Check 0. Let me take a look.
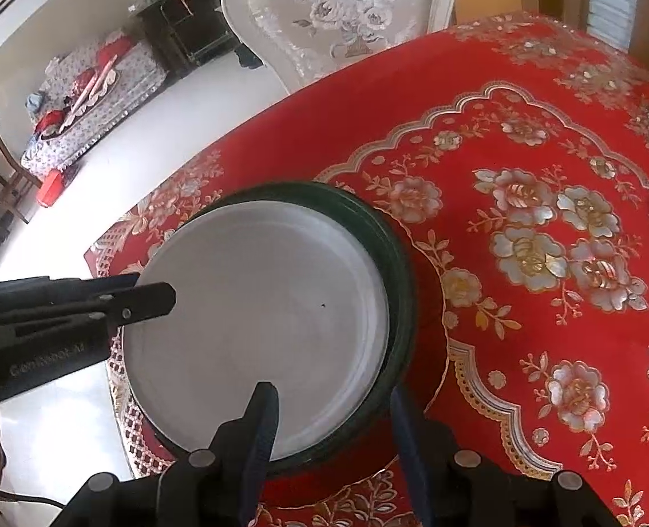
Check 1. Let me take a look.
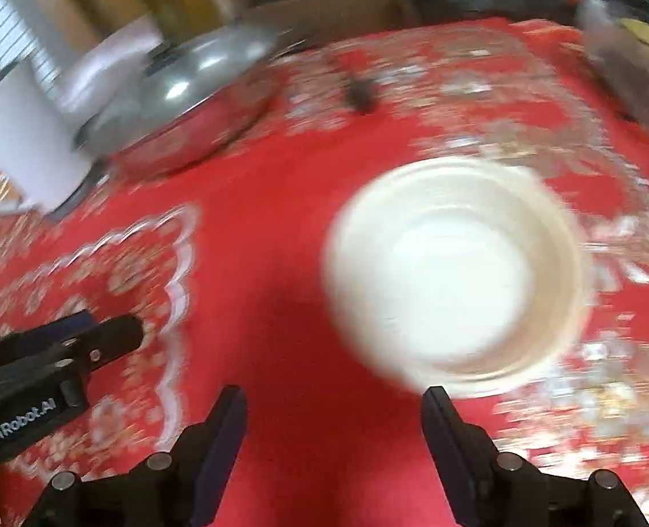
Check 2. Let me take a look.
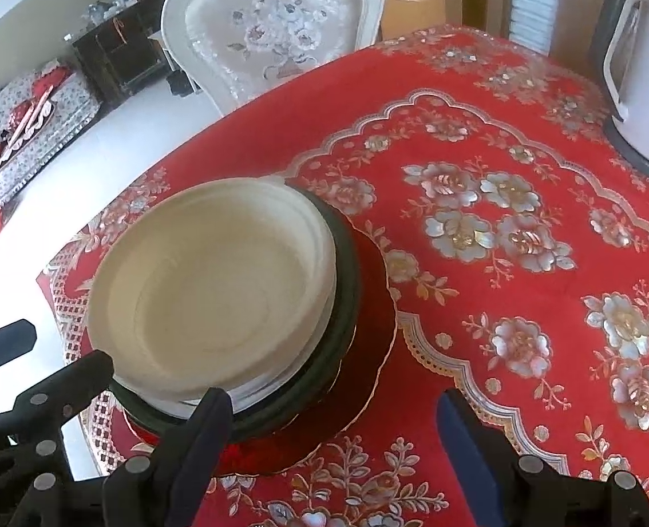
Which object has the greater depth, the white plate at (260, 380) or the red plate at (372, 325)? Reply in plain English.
The red plate is further away.

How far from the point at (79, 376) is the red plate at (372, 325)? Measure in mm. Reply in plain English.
My estimate is 145 mm.

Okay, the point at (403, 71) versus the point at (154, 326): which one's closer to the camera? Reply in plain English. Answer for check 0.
The closer one is the point at (154, 326).

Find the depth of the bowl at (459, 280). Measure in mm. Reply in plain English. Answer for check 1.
Estimated at 218 mm.

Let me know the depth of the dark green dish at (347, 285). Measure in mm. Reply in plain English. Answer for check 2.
The camera is 179 mm from the dark green dish at (347, 285).

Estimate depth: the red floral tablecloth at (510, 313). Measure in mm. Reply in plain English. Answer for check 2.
228 mm from the camera.

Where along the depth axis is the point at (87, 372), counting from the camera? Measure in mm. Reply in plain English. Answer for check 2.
Roughly 112 mm from the viewpoint.

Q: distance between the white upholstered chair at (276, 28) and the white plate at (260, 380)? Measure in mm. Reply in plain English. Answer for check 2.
Close to 766 mm.

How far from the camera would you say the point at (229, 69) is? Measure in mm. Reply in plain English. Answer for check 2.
I'd estimate 693 mm.

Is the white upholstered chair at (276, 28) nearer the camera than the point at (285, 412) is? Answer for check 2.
No

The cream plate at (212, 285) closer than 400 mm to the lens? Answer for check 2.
Yes

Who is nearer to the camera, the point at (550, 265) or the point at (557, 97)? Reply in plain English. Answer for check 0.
I'd say the point at (550, 265).

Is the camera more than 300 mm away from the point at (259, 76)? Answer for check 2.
Yes

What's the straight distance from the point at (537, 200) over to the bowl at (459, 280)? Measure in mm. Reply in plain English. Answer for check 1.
It comes to 73 mm.

